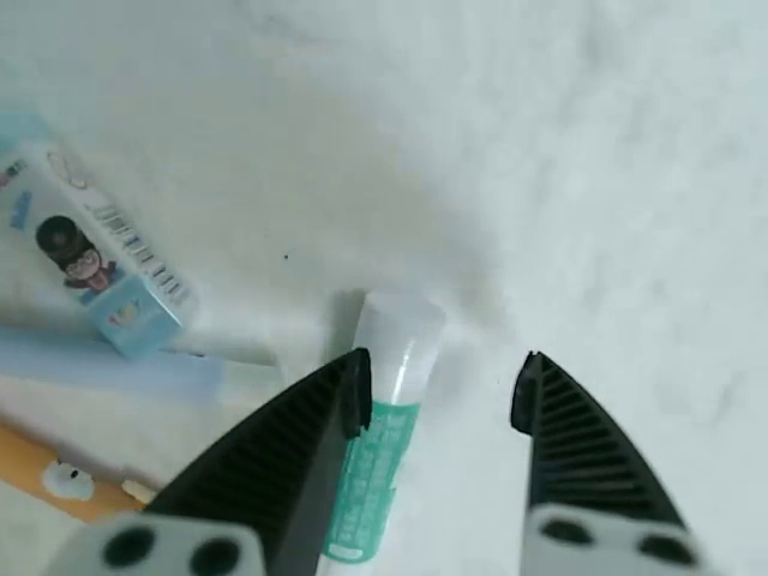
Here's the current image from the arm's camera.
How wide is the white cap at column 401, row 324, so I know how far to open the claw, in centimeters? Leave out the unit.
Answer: 2.1
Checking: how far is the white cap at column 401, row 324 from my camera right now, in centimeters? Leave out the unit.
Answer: 13.0
